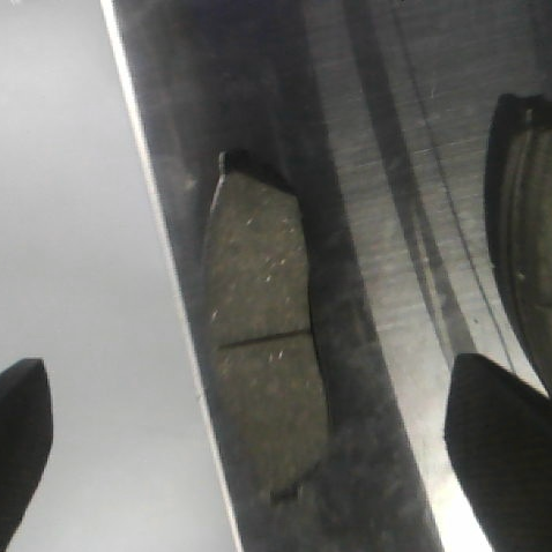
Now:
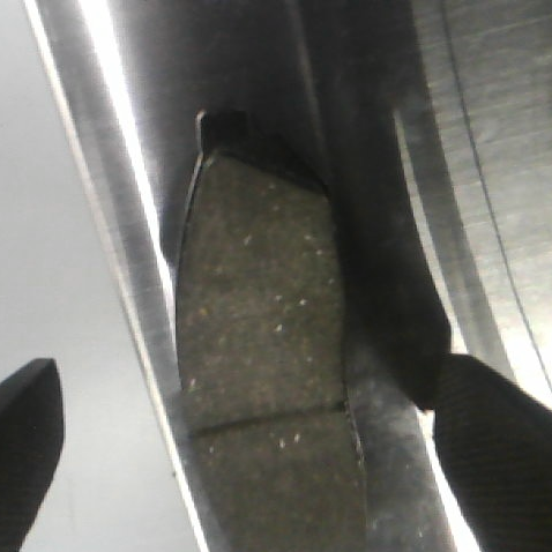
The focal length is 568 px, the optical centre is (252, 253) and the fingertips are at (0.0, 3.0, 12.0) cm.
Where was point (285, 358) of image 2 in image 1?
[272, 298]
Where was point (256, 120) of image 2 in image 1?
[255, 155]
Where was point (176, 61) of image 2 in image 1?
[208, 123]
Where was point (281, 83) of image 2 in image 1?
[270, 135]
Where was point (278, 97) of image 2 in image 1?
[269, 142]
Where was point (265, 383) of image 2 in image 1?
[260, 315]
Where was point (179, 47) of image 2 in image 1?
[210, 116]
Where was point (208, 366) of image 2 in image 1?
[224, 303]
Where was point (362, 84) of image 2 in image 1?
[319, 135]
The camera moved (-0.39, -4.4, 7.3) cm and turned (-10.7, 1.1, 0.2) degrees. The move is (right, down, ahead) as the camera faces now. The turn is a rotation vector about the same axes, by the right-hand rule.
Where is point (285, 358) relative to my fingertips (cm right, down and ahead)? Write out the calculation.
Match in image 1: (272, 298)
Lens distortion: small
Corrected for the turn = (272, 298) rotated by (10.7, -1.1, -0.2) degrees = (261, 192)
Parallax in y = 192 − 358 = -166 px
Pixels from centre = 192 − 253 = -61 px
Depth = (focal length × move down − pixels from centre × move ahead) / parallax = (568 × (-4.4) − (-61) × 7.3) / (-166) = (-2499.2 − (-445.3)) / (-166) = -2053.9 / (-166) = 12.4 cm
Right of the camera = (x − centre x) × depth / focal length = (285 − 252) × 12.4 / 568 = 0.7 cm
Down from the camera = (y − centre y) × depth / focal length = (358 − 253) × 12.4 / 568 = 2.3 cm
Offset = (right, down, depth) − fingertips = (0.7, 2.3, 12.4) − (0.0, 3.0, 12.0) = (0.7, -0.7, 0.4) cm
Between the fingers? maybe
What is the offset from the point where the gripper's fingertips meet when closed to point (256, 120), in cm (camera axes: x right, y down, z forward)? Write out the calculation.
Match in image 1: (255, 155)
Lens distortion: small
Corrected for the turn = (255, 155) rotated by (10.7, -1.1, -0.2) degrees = (243, 41)
Parallax in y = 41 − 120 = -79 px
Pixels from centre = 41 − 253 = -212 px
Depth = (focal length × move down − pixels from centre × move ahead) / parallax = (568 × (-4.4) − (-212) × 7.3) / (-79) = (-2499.2 − (-1547.6)) / (-79) = -951.6 / (-79) = 12.0 cm
Right of the camera = (x − centre x) × depth / focal length = (256 − 252) × 12.0 / 568 = 0.1 cm
Down from the camera = (y − centre y) × depth / focal length = (120 − 253) × 12.0 / 568 = -2.8 cm
Offset = (right, down, depth) − fingertips = (0.1, -2.8, 12.0) − (0.0, 3.0, 12.0) = (0.1, -5.8, 0.0) cm
Between the fingers? no
